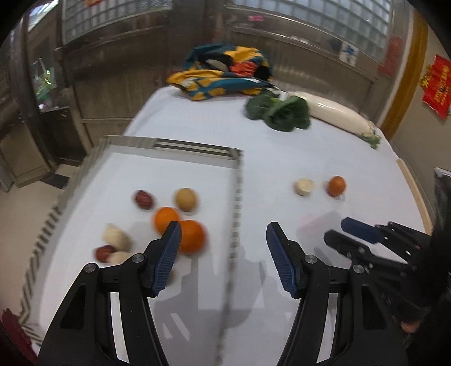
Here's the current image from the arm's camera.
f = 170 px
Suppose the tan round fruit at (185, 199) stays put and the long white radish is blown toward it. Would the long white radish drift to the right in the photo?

no

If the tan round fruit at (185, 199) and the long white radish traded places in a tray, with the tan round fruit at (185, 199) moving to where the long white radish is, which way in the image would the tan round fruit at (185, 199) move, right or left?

right

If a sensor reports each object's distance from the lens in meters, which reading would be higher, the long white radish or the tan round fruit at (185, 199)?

the long white radish

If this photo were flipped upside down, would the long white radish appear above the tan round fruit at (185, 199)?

no

